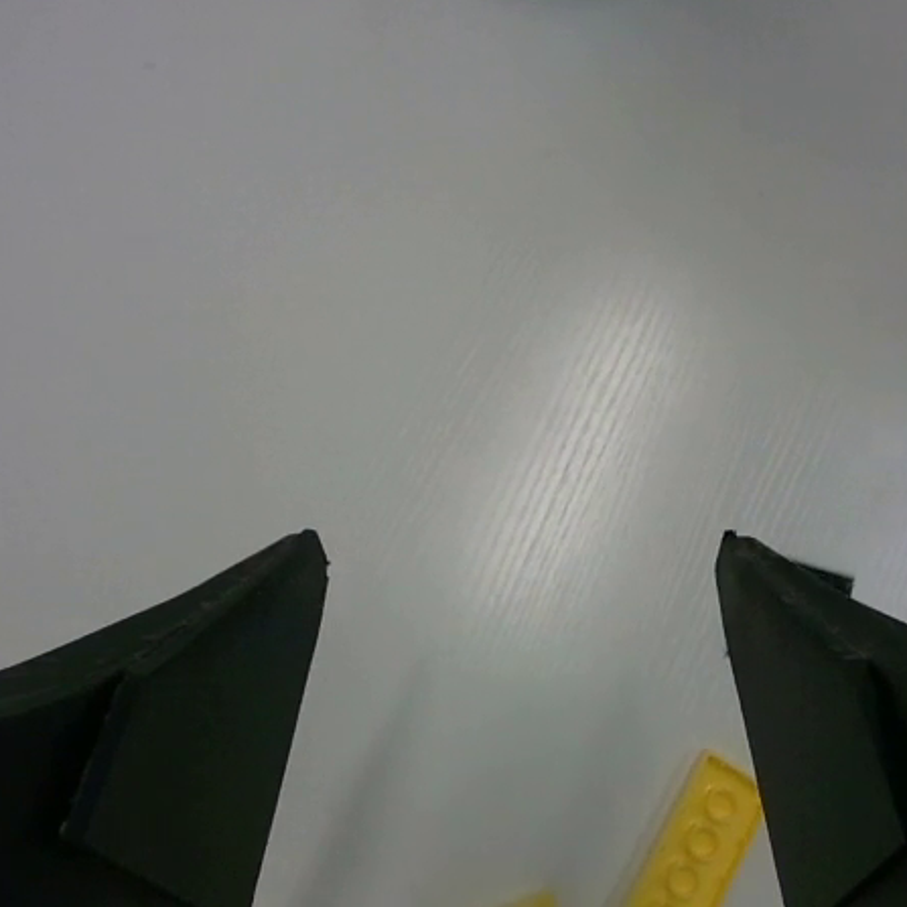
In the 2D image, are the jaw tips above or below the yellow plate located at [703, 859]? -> In the 2D image, the jaw tips are above the yellow plate located at [703, 859].
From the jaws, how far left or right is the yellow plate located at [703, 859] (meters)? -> 0.06 meters to the right to line up with the yellow plate.
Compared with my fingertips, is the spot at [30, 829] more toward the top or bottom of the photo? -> The spot at [30, 829] is closer to the bottom edge than the fingertips.
